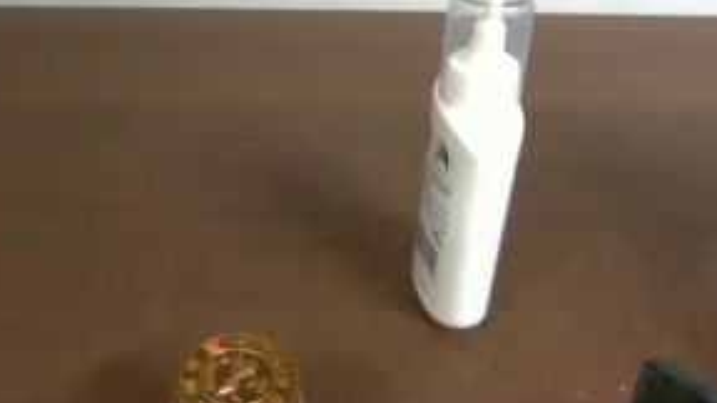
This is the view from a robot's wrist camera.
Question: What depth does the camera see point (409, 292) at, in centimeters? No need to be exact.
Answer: 37 cm

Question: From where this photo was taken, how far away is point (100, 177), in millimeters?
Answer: 426 mm

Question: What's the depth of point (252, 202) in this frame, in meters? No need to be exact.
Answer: 0.42 m

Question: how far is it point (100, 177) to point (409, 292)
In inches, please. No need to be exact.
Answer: 7 in

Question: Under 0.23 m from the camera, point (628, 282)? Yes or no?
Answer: no

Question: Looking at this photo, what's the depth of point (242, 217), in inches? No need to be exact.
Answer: 16 in

